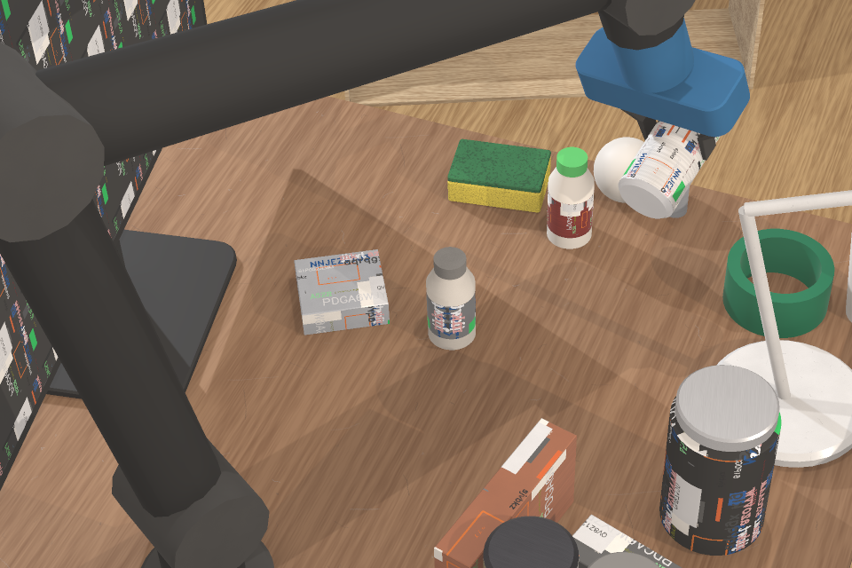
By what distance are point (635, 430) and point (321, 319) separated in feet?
1.035

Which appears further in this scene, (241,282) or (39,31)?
(241,282)

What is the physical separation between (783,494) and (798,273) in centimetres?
26.8

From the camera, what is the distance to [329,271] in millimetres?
1655

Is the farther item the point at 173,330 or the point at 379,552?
the point at 173,330

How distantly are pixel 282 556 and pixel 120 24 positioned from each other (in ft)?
1.622

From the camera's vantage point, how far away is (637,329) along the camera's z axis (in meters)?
1.628

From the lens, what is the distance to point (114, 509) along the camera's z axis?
1496mm

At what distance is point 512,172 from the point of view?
1740 mm

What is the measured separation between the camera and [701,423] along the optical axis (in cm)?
134.6

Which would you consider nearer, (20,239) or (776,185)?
(20,239)

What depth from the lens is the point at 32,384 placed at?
143.0cm

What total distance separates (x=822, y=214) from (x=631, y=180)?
1457mm

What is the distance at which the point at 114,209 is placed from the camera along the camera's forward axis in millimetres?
1574

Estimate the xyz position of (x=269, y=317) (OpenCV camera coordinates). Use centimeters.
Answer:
(-15.2, 3.2, 165.4)

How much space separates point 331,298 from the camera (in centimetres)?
162.9

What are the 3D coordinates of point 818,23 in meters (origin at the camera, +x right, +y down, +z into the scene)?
(0.733, -0.486, 3.185)
